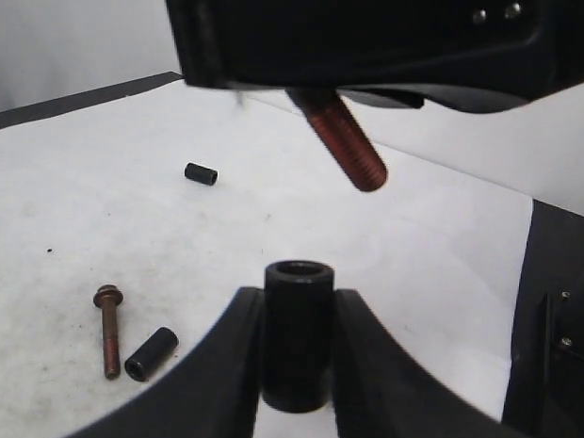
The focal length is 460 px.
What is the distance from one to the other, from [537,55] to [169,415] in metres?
0.088

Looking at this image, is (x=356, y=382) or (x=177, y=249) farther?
(x=177, y=249)

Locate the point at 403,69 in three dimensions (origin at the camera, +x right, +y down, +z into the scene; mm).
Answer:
(20, -27, 83)

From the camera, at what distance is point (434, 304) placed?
1.351 ft

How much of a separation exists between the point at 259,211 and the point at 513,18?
41.4 centimetres

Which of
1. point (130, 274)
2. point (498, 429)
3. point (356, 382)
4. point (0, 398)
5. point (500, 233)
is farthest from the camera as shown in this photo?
point (500, 233)

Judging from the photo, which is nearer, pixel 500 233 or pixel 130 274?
pixel 130 274

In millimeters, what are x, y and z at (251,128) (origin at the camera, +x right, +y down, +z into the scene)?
(-61, -134, 683)

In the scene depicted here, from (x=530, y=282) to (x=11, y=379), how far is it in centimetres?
44.7

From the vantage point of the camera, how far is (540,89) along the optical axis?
91 mm

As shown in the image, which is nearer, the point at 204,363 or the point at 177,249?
the point at 204,363

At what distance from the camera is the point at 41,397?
283 mm

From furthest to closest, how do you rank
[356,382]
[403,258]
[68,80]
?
[68,80]
[403,258]
[356,382]

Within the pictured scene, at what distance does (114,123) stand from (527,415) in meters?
0.558

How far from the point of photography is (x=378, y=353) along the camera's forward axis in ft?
0.281

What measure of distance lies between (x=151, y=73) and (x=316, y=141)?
1.214 feet

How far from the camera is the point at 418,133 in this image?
0.676m

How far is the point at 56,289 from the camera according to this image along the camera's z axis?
356mm

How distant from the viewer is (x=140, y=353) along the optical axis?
0.991 ft

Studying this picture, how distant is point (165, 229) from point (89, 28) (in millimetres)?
612

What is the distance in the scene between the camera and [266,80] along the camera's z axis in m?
0.077

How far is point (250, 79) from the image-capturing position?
77mm

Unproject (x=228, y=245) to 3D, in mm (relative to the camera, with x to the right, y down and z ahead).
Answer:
(-59, 24, 435)
